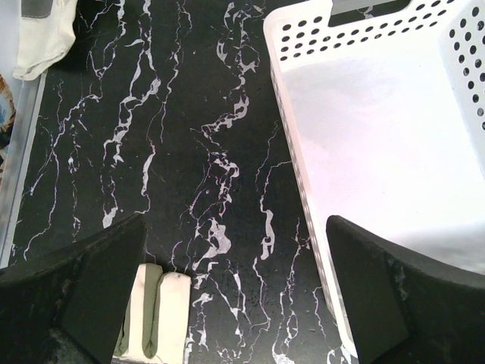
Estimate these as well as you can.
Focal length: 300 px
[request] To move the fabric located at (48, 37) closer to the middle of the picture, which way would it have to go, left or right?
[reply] Right
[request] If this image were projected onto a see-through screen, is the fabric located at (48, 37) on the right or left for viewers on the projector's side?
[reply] Left
